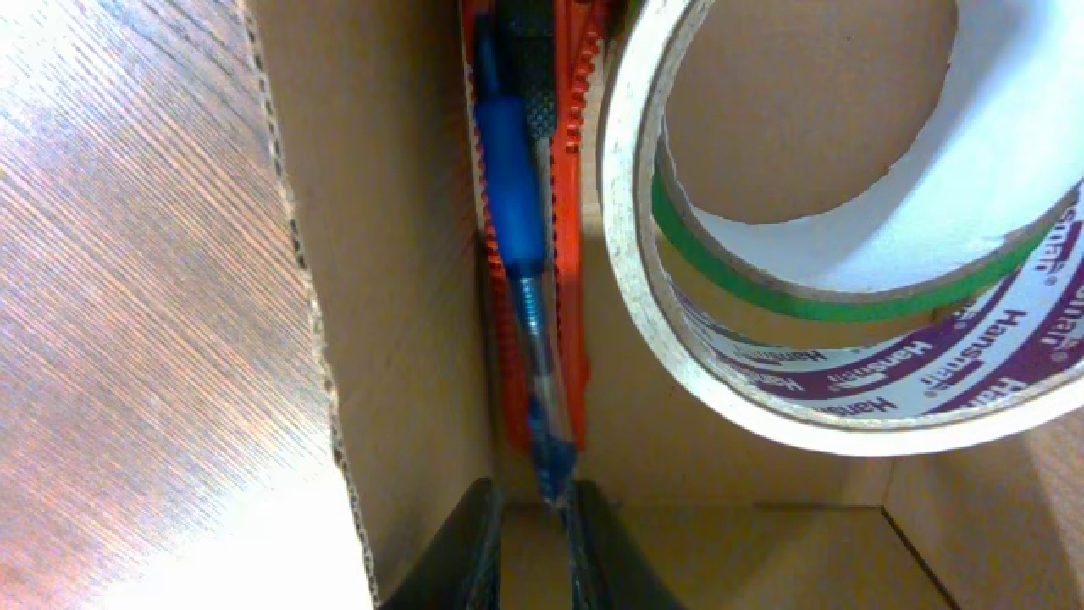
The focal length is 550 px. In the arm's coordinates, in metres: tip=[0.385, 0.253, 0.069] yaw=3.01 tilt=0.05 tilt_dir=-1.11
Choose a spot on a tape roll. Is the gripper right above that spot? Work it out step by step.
Tape roll: at (957, 383)
Going straight down, the gripper lands at: (545, 324)
Gap right in the picture: about 0.070 m
Gap up in the picture: about 0.021 m (measured in the arm's xy plane; from this camera angle, the point appears below the landing spot)
Picture right, in the arm's axes = (cos(yaw), sin(yaw)) = (cos(3.01), sin(3.01)) = (-0.991, 0.131)
Picture up, in the arm's axes = (-sin(yaw), cos(yaw)) = (-0.131, -0.991)
Move = gap right * picture right + gap up * picture up = 0.070 * (-0.991, 0.131) + 0.021 * (-0.131, -0.991) = (-0.072, -0.012) m
Goal = tip + move = (0.385, 0.253) + (-0.072, -0.012) = (0.313, 0.241) m
Length of the move = sqrt((-0.072)^2 + (-0.012)^2) = 0.073 m
Lined up (within 0.02 m)? 0.073 >= 0.02, so no
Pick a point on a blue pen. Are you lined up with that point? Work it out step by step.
Blue pen: at (498, 109)
Going straight down, the gripper lands at: (545, 324)
Gap right in the picture: about -0.010 m
Gap up in the picture: about 0.062 m
Picture right, in the arm's axes = (cos(yaw), sin(yaw)) = (cos(3.01), sin(3.01)) = (-0.991, 0.131)
Picture up, in the arm's axes = (-sin(yaw), cos(yaw)) = (-0.131, -0.991)
Move = gap right * picture right + gap up * picture up = -0.010 * (-0.991, 0.131) + 0.062 * (-0.131, -0.991) = (0.002, -0.063) m
Goal = tip + move = (0.385, 0.253) + (0.002, -0.063) = (0.387, 0.190) m
Length of the move = sqrt(0.002^2 + (-0.063)^2) = 0.063 m
Lined up (within 0.02 m)? 0.063 >= 0.02, so no
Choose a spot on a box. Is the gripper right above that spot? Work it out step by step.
Box: at (773, 526)
Going straight down, the gripper lands at: (545, 324)
Gap right in the picture: about 0.076 m
Gap up in the picture: about -0.068 m
Picture right, in the arm's axes = (cos(yaw), sin(yaw)) = (cos(3.01), sin(3.01)) = (-0.991, 0.131)
Picture up, in the arm's axes = (-sin(yaw), cos(yaw)) = (-0.131, -0.991)
Move = gap right * picture right + gap up * picture up = 0.076 * (-0.991, 0.131) + (-0.068) * (-0.131, -0.991) = (-0.066, 0.077) m
Goal = tip + move = (0.385, 0.253) + (-0.066, 0.077) = (0.319, 0.330) m
Length of the move = sqrt((-0.066)^2 + 0.077^2) = 0.101 m
Lined up (within 0.02 m)? 0.101 >= 0.02, so no
